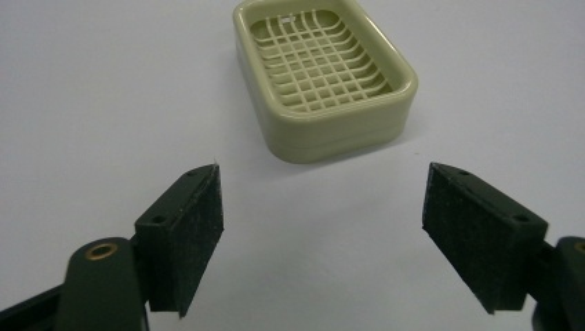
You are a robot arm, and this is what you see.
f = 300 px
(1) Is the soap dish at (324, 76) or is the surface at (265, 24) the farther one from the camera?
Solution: The surface at (265, 24)
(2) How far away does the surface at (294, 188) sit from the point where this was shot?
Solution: 15.7 centimeters
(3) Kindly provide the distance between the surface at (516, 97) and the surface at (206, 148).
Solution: 20.1 centimeters
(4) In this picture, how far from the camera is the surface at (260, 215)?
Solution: 14.9 centimeters
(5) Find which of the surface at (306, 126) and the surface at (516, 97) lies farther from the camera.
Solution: The surface at (516, 97)
